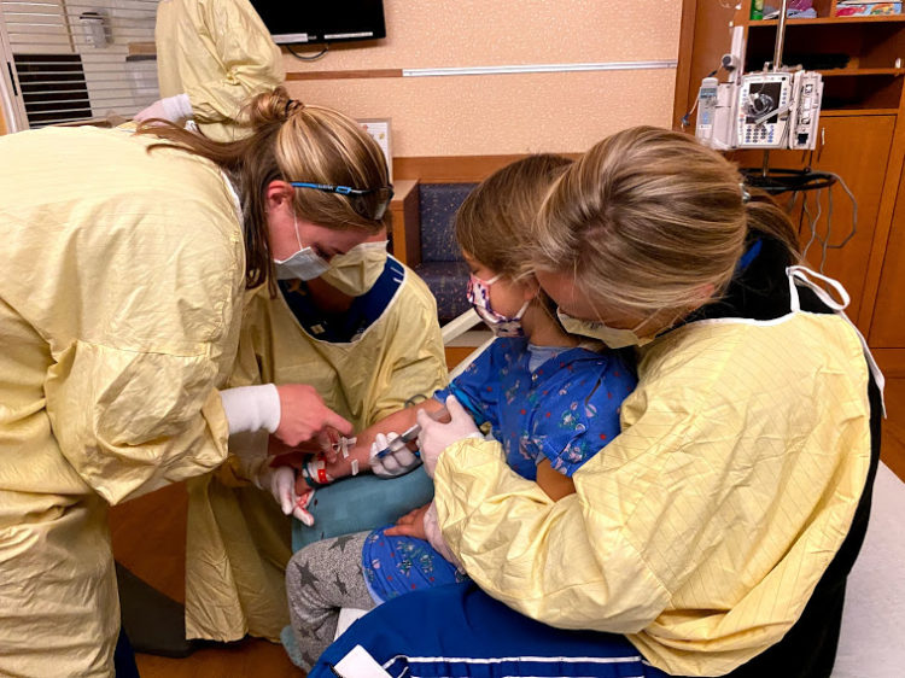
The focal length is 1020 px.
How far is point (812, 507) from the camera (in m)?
1.071
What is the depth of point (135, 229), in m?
1.116
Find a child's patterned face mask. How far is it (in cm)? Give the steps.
Location: (489, 313)
Opposite edges: (468, 278), (518, 335)
Size in pixels = sqrt((518 - 468)^2 + (335 - 278)^2) = 76 px
Physical size: about 9.6 cm
Distance = focal length * physical size / size in pixels = 1020 * 9.6 / 76 = 128.8 cm
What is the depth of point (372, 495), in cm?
152.4
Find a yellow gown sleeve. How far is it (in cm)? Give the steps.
Location: (141, 344)
Opposite edges: (122, 498), (163, 202)
Size in pixels = sqrt((163 - 122)^2 + (498 - 202)^2) = 299 px
Physical size: about 33.1 cm
Distance = focal length * physical size / size in pixels = 1020 * 33.1 / 299 = 112.9 cm
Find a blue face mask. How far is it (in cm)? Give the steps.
Location: (301, 263)
Opposite edges: (276, 267), (325, 259)
Size in pixels = sqrt((325 - 276)^2 + (267 - 259)^2) = 50 px
Physical size: about 7.0 cm
Distance = focal length * physical size / size in pixels = 1020 * 7.0 / 50 = 142.8 cm
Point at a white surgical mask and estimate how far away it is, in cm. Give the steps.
Location: (603, 332)
Opposite edges: (560, 321), (652, 340)
Size in pixels = sqrt((652 - 560)^2 + (340 - 321)^2) = 94 px
Physical size: about 10.6 cm
Distance = focal length * physical size / size in pixels = 1020 * 10.6 / 94 = 115.0 cm
